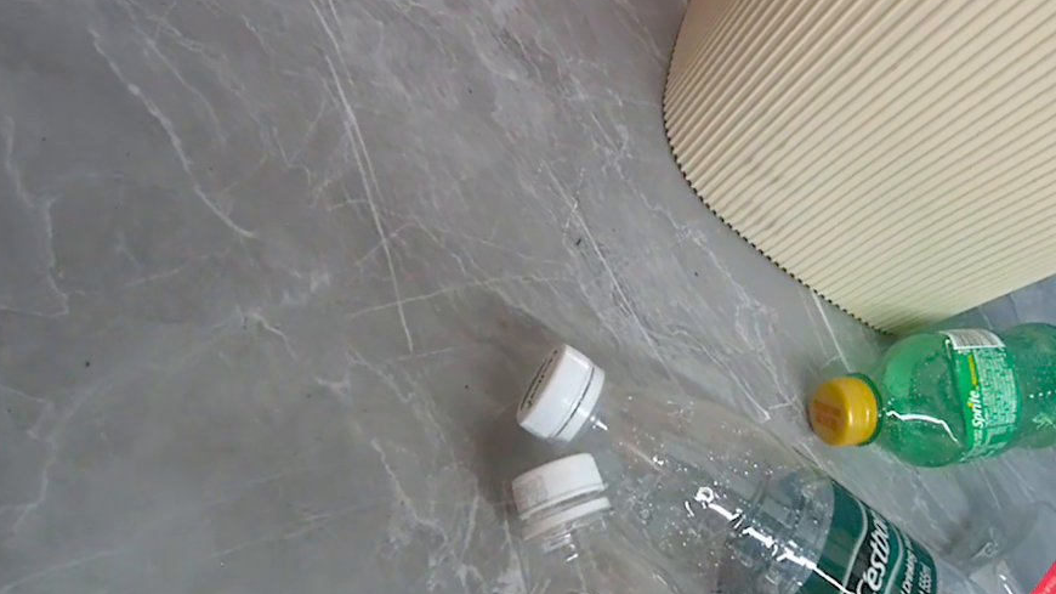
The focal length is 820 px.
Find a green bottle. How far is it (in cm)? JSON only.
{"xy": [968, 390], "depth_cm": 38.2}
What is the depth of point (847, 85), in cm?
32.5
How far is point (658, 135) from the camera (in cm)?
40.6
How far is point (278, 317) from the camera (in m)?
0.284
